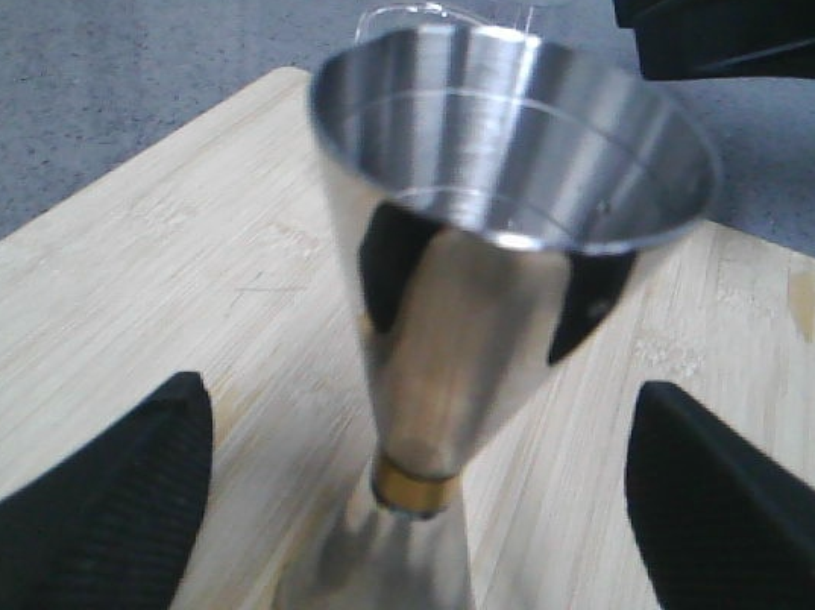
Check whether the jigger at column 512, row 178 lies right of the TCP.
Yes

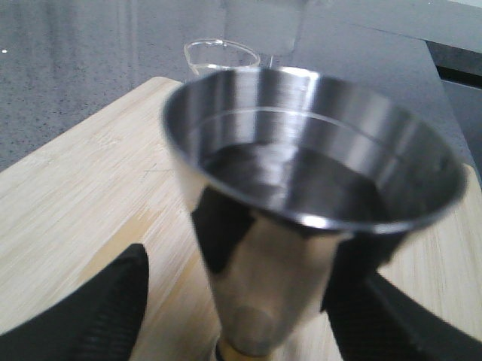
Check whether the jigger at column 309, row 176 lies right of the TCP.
Yes

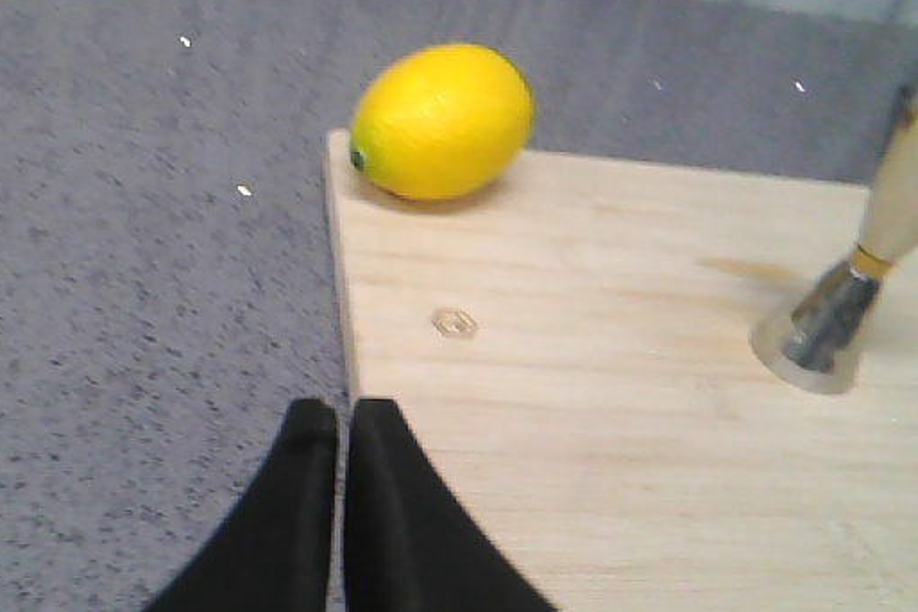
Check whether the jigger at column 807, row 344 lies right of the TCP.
Yes

